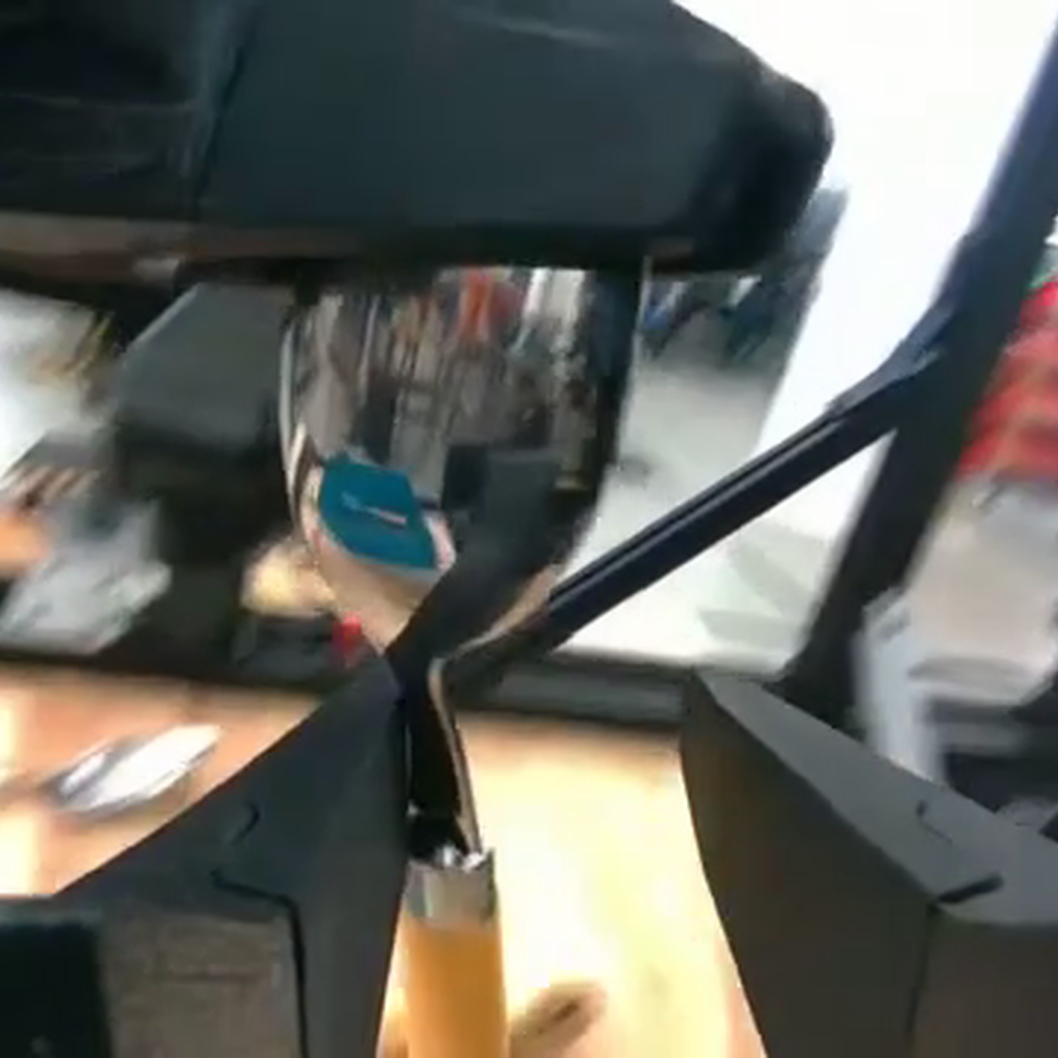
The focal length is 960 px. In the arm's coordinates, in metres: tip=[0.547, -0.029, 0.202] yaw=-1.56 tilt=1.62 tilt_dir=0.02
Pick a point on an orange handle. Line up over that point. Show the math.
Orange handle: pixel (454, 977)
Going straight down, the gripper lands: below the picture
Error right in the picture ~ -0.005 m
Error up in the picture ~ -0.018 m (as if seen from straight overhead; perspective puts the point's pixel above the landing spot)
Picture right, in the arm's axes = (cos(yaw), sin(yaw)) = (cos(-1.56), sin(-1.56)) = (0.011, -1.000)
Picture up, in the arm's axes = (-sin(yaw), cos(yaw)) = (1.000, 0.011)
Move = error right * picture right + error up * picture up = -0.005 * (0.011, -1.000) + (-0.018) * (1.000, 0.011) = (-0.018, 0.005) m
Goal = tip + move = (0.547, -0.029) + (-0.018, 0.005) = (0.529, -0.024) m
Distance to move = sqrt((-0.018)**2 + 0.005**2) = 0.019 m
Already lined up (within 0.02 m)? 0.019 < 0.02, so yes
